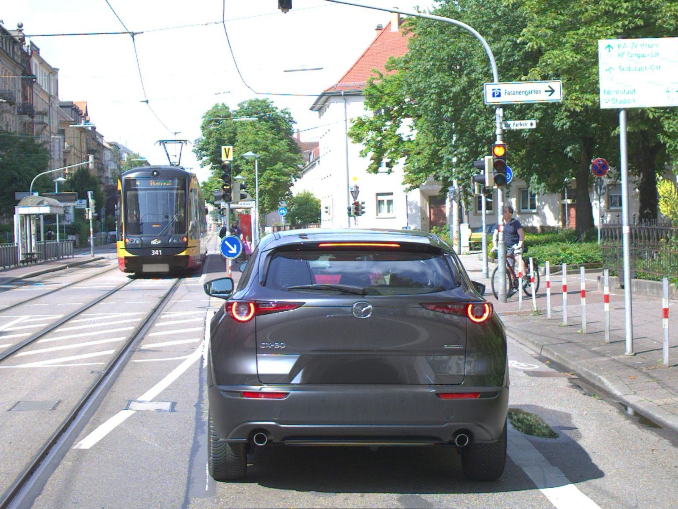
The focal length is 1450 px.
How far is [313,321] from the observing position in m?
8.06

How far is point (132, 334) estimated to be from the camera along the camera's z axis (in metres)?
20.7

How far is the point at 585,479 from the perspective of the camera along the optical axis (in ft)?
30.6

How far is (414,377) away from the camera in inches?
324

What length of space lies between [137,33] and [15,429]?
20.9m

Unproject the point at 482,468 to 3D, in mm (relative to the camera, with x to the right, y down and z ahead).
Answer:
(844, 1252, 8551)

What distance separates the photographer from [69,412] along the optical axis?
12.2m

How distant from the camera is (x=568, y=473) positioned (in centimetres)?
953

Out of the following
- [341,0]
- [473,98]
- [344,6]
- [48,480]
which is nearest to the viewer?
[48,480]

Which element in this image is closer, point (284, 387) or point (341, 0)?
point (284, 387)

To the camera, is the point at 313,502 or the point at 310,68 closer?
the point at 313,502

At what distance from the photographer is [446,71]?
48.8 metres

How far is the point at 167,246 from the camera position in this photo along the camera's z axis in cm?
4456

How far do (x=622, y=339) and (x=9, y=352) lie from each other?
7544mm

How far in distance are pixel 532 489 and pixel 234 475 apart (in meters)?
1.78

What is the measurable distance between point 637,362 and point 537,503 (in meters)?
7.87

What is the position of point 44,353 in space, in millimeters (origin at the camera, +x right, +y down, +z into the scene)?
(-3621, 1209, 17805)

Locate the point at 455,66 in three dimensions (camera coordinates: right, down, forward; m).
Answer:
(3.96, -6.32, 49.21)

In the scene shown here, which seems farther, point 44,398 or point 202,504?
point 44,398

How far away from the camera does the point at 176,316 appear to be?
24.8 m

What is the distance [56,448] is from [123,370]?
5718mm

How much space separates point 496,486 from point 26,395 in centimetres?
631

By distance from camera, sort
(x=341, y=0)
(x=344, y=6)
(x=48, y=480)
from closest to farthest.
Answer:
(x=48, y=480) → (x=341, y=0) → (x=344, y=6)
